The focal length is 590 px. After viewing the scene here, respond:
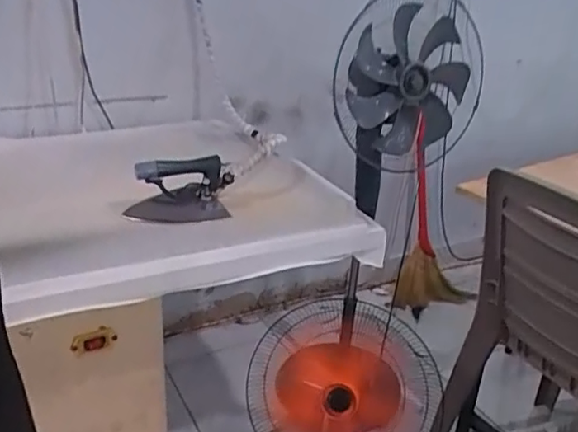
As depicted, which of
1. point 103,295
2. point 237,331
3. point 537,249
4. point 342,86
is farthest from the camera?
point 237,331

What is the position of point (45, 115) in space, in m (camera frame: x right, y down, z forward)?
(-0.685, -0.282, 1.669)

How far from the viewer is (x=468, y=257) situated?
2769 mm

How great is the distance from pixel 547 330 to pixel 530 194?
34.9cm

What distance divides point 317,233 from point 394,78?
1.702ft

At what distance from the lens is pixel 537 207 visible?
122.7 centimetres

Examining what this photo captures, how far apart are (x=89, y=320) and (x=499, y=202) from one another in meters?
0.912

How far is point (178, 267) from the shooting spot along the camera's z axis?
101.9cm

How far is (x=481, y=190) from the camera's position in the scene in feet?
4.799

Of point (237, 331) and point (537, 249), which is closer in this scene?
point (537, 249)

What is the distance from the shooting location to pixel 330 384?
1.365 m

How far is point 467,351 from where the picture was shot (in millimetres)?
1543

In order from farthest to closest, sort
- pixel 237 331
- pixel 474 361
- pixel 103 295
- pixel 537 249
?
pixel 237 331
pixel 474 361
pixel 537 249
pixel 103 295

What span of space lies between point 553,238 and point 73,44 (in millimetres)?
1244

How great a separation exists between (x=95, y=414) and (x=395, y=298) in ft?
5.633

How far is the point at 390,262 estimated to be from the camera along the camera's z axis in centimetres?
261.9

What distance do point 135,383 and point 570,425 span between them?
140.3 centimetres

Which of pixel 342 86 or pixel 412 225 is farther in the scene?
pixel 412 225

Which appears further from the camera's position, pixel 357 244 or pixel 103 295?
pixel 357 244

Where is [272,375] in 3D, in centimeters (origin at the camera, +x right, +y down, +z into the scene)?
(-5.2, 51.3, 190.4)

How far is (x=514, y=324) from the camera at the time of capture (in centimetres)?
142.4

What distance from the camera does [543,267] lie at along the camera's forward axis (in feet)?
4.292

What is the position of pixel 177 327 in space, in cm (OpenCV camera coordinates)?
(-43.5, 43.8, 232.3)
